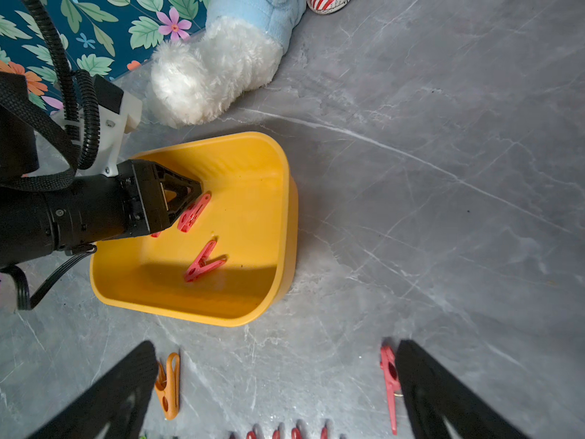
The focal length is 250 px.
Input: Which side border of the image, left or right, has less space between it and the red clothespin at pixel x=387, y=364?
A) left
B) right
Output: B
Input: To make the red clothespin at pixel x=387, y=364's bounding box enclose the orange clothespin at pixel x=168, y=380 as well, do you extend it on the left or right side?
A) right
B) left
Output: B
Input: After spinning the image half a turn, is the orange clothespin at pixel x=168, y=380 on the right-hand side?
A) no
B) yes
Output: B
